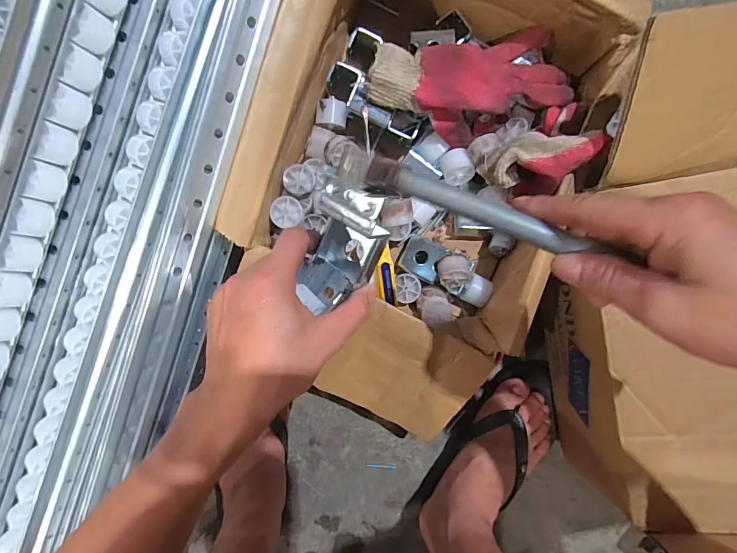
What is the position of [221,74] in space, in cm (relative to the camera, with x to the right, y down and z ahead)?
(-14.1, -19.4, 39.1)

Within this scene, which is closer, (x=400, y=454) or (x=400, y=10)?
(x=400, y=10)

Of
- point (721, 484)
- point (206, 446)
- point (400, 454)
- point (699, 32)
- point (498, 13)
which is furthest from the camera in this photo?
point (400, 454)

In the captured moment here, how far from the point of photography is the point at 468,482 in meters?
0.45

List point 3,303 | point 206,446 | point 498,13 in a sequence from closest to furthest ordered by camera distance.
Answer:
point 206,446 < point 3,303 < point 498,13

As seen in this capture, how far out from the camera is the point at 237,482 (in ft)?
1.49

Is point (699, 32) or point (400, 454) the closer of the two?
point (699, 32)

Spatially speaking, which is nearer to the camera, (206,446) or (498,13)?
(206,446)

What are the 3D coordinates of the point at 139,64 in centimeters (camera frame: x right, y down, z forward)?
(-22.6, -21.0, 40.2)

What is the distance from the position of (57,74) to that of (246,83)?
16.0 cm

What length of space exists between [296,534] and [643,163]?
0.58 m

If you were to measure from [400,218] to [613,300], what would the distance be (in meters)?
0.26

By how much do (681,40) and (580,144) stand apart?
0.306ft

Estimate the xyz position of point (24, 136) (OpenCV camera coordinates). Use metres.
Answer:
(-0.297, -0.121, 0.351)

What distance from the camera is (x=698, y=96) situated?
0.33 metres

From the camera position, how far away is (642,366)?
1.187 ft

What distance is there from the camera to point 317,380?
0.44 metres

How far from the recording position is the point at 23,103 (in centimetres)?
34.2

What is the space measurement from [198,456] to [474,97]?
1.265ft

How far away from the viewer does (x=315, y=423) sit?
51.6cm

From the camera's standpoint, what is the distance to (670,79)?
31.4cm

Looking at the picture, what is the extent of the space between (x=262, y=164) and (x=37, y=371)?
1.046 ft

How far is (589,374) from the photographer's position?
15.55 inches
